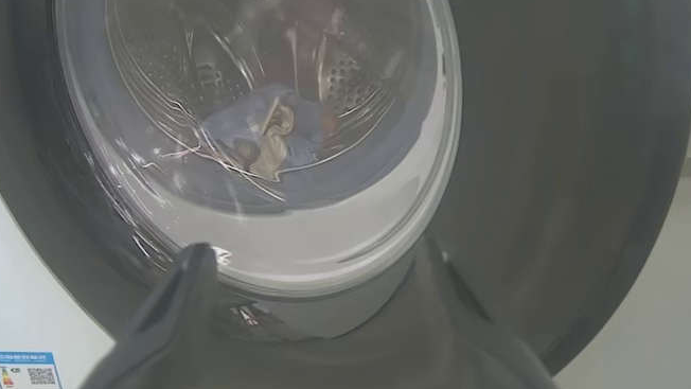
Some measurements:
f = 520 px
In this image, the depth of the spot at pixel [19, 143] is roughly 40.8 cm.
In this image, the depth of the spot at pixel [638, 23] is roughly 20.4 cm.
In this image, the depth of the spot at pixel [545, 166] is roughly 24.9 cm.
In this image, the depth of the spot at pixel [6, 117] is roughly 39.6 cm.
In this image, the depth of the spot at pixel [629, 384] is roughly 76.8 cm.
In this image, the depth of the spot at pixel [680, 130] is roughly 21.0 cm.
